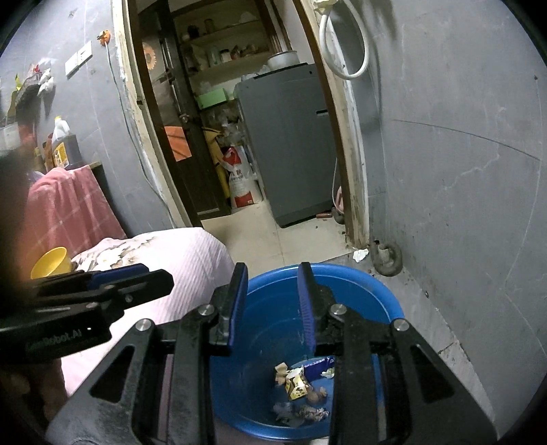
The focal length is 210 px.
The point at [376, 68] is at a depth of 49.6 centimetres.
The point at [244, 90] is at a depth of 87.6 centimetres.
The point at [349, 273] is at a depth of 29.3 centimetres.
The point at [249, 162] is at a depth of 163.3 centimetres.
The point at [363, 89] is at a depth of 58.1 centimetres.
